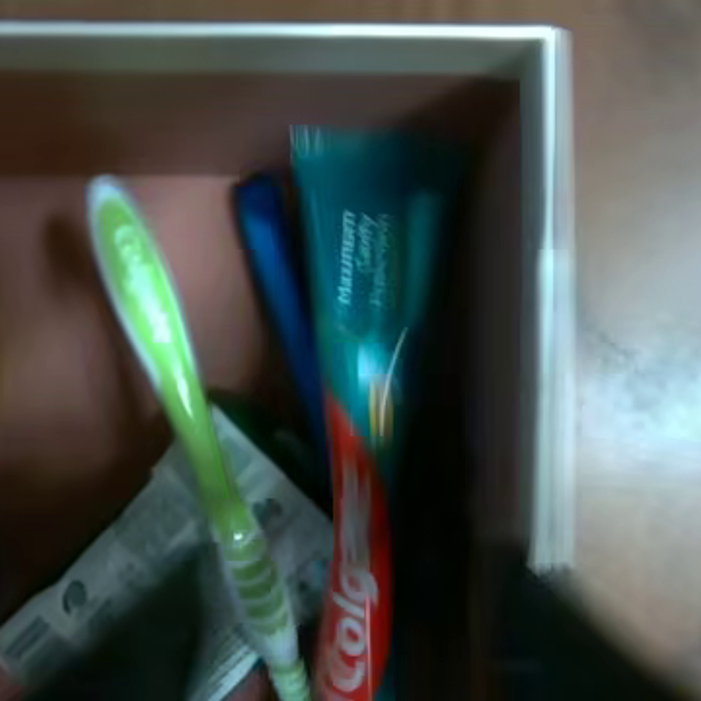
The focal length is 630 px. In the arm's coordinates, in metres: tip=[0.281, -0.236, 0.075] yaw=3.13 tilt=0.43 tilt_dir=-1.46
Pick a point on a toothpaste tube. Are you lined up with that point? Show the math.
Toothpaste tube: at (357, 263)
Spot straight below the gripper: (350, 459)
Gap right in the picture ≈ 0.002 m
Gap up in the picture ≈ 0.051 m
Picture right, in the arm's axes = (cos(yaw), sin(yaw)) = (cos(3.13), sin(3.13)) = (-1.000, 0.012)
Picture up, in the arm's axes = (-sin(yaw), cos(yaw)) = (-0.012, -1.000)
Move = gap right × picture right + gap up × picture up = 0.002 × (-1.000, 0.012) + 0.051 × (-0.012, -1.000) = (-0.003, -0.051) m
Target = tip + move = (0.281, -0.236) + (-0.003, -0.051) = (0.278, -0.287) m
Length of the move = √((-0.003)² + (-0.051)²) = 0.051 m
Lined up (within 0.02 m)? 0.051 ≥ 0.02, so no
